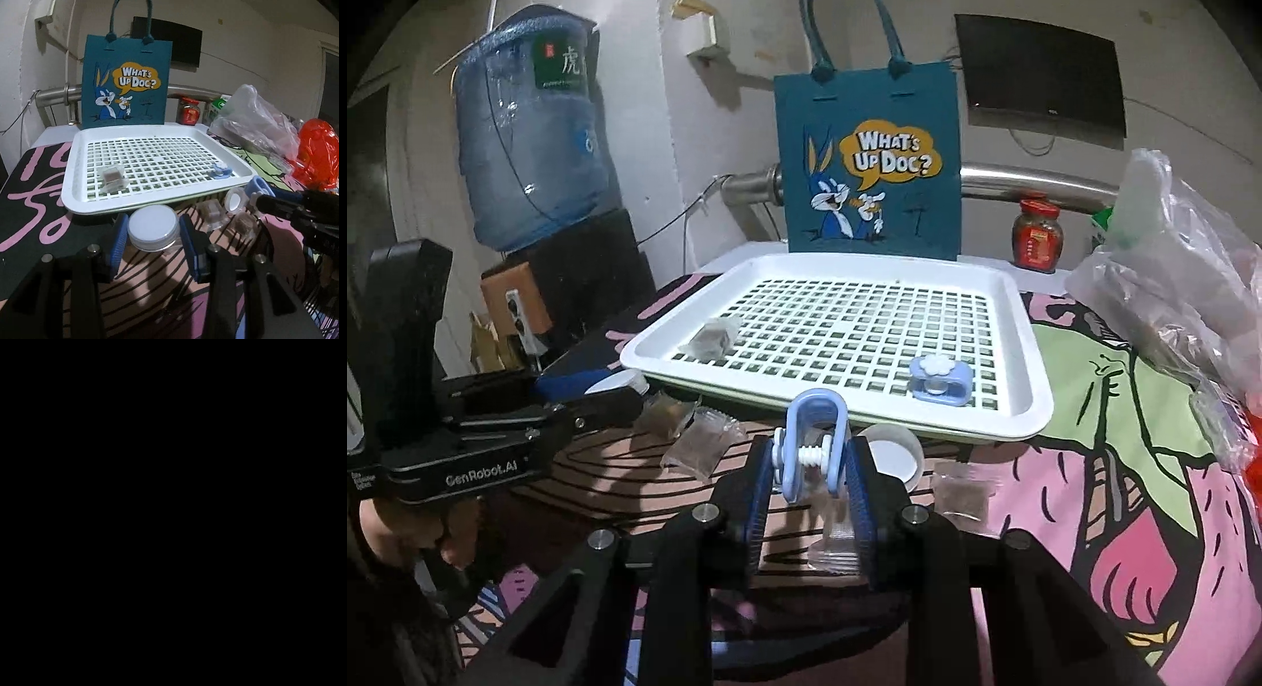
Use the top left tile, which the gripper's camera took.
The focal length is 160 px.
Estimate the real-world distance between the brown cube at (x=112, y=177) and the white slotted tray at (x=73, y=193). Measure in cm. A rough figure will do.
around 6 centimeters
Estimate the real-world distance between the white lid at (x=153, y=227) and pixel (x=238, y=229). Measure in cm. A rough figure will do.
around 14 centimeters
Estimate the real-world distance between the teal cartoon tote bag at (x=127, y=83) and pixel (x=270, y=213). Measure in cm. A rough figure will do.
around 46 centimeters
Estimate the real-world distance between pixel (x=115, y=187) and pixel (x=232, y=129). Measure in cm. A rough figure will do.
around 41 centimeters
